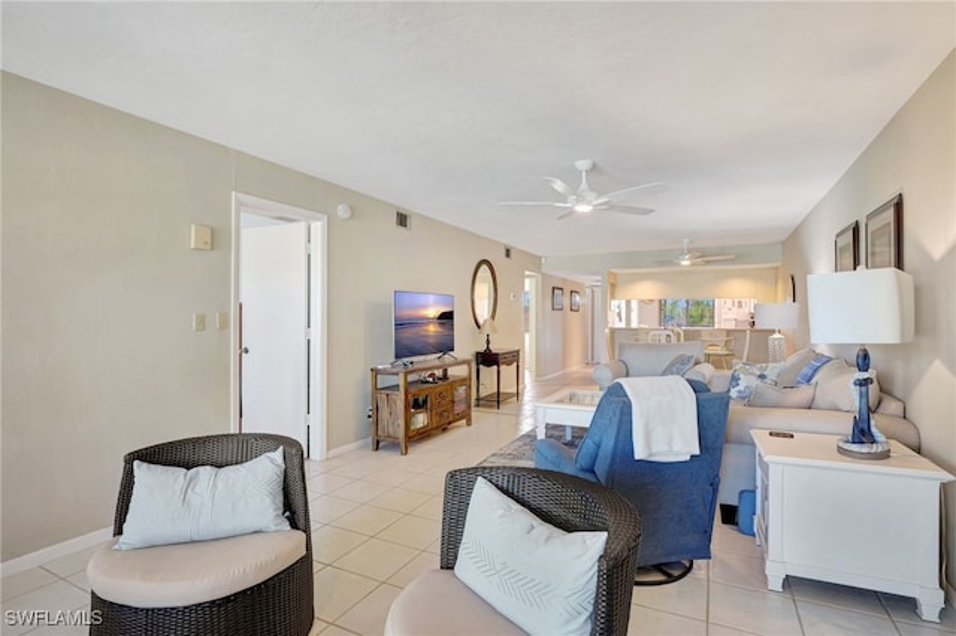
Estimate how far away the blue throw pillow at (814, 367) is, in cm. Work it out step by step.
Edges: (824, 354), (797, 385)
Actual span: about 29.9 cm
Span in the image = sqrt((824 - 797)^2 + (385 - 354)^2) = 41 px
Focal length: about 480 px
Depth = focal length * actual span / span in the image = 480 * 29.9 / 41 = 350.0 cm
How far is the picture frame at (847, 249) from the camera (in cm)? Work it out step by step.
Edges: (852, 221), (852, 270)
Actual span: about 38.2 cm
Span in the image = 270 - 221 = 49 px
Depth = focal length * actual span / span in the image = 480 * 38.2 / 49 = 374.2 cm
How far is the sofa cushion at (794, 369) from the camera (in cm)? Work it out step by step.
Edges: (808, 347), (781, 386)
Actual span: about 37.9 cm
Span in the image = sqrt((808 - 781)^2 + (386 - 347)^2) = 47 px
Depth = focal length * actual span / span in the image = 480 * 37.9 / 47 = 387.1 cm
